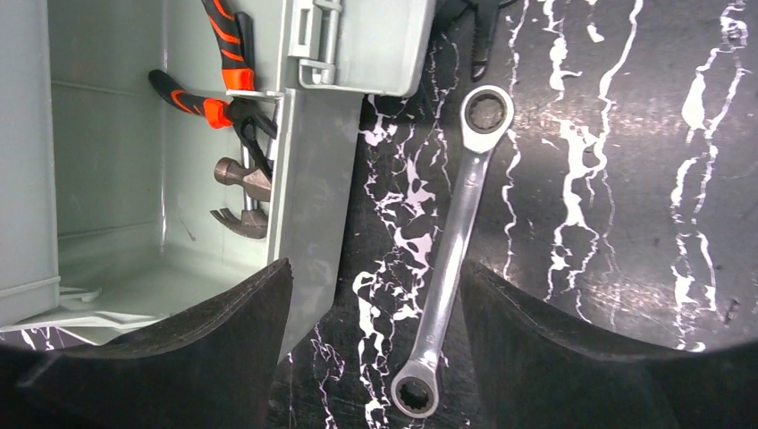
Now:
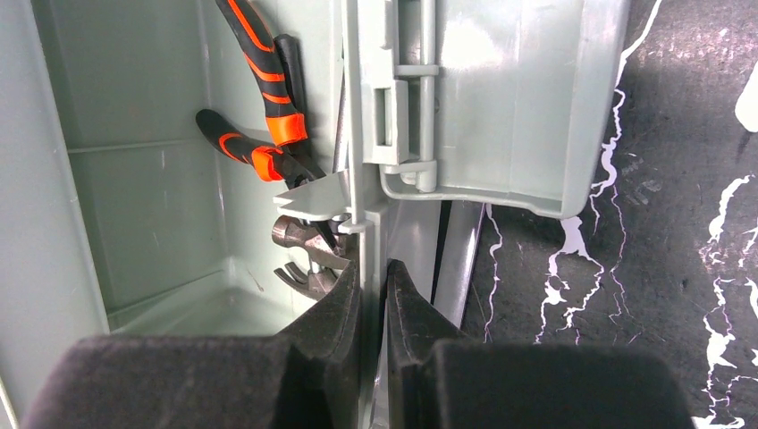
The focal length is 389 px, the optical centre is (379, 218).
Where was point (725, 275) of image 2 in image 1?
[684, 231]
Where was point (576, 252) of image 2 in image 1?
[576, 224]
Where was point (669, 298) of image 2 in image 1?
[647, 254]
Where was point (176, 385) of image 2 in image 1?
on the gripper
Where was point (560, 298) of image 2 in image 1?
[564, 264]
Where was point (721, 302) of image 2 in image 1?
[683, 252]
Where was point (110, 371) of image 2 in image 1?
on the gripper
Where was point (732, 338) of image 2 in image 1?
[692, 279]
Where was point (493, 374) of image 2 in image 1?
on the gripper
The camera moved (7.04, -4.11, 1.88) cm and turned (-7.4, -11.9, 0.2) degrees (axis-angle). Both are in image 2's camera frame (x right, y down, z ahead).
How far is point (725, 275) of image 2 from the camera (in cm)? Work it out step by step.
In image 1: (684, 231)
Lens distortion: small
With the camera's turn undone = (684, 231) rotated by (7.4, 11.9, -0.2) degrees = (845, 176)
Shift in x = 845 - 725 = 120 px
Pixels from centre = 845 - 379 = 466 px
Depth = (focal length × move right - pixels from centre × move ahead) / shift = (389 × 7.04 - 466 × 1.88) / 120 = (2738.56 - 876.08) / 120 = 1862.48 / 120 = 15.5 cm
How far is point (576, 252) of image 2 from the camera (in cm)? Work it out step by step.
In image 1: (576, 224)
Lens distortion: small
With the camera's turn undone = (576, 224) rotated by (7.4, 11.9, -0.2) degrees = (693, 170)
Shift in x = 693 - 576 = 117 px
Pixels from centre = 693 - 379 = 314 px
Depth = (focal length × move right - pixels from centre × move ahead) / shift = (389 × 7.04 - 314 × 1.88) / 117 = (2738.56 - 590.32) / 117 = 2148.24 / 117 = 18.4 cm
